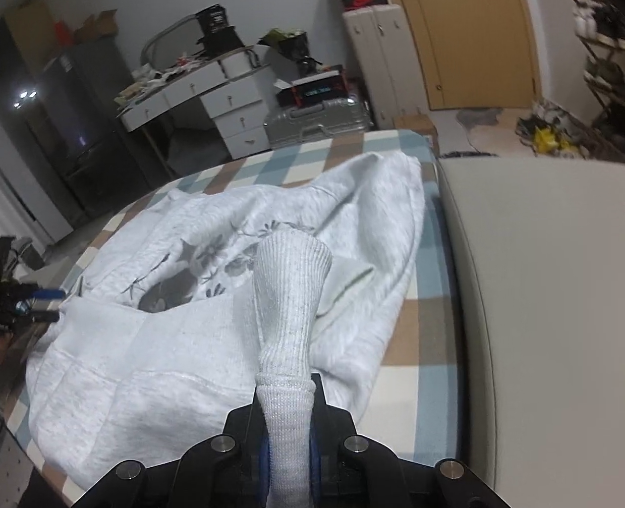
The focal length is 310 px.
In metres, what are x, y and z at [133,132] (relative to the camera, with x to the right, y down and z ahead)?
(-1.188, -0.883, 1.768)

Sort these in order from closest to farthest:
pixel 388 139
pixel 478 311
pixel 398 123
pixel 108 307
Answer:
pixel 478 311 → pixel 108 307 → pixel 388 139 → pixel 398 123

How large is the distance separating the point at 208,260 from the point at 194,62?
1.691m

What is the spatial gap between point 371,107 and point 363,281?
142.6 cm

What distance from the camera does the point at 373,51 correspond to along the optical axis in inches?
47.51

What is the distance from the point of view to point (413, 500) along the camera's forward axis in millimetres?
61

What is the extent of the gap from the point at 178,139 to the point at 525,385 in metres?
2.305

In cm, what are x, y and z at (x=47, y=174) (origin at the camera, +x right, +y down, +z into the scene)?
(-237.1, -85.6, 202.3)

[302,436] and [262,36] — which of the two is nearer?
[302,436]

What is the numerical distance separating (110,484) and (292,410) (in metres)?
0.063

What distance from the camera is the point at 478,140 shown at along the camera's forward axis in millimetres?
1337

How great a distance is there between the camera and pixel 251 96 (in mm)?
1487

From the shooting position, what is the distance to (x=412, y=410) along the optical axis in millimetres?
174

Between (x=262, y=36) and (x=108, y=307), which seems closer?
(x=108, y=307)

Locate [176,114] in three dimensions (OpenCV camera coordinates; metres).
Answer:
(-0.937, -1.037, 1.923)

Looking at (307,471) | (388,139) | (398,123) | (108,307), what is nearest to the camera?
(307,471)

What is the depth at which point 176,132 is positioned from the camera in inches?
79.38

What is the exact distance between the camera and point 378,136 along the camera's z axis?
51.4 cm

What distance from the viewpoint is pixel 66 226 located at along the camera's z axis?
2418 mm

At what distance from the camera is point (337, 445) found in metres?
0.079

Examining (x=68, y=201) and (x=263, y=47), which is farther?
(x=68, y=201)

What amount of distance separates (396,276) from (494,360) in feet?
0.346

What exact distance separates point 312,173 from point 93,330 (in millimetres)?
362
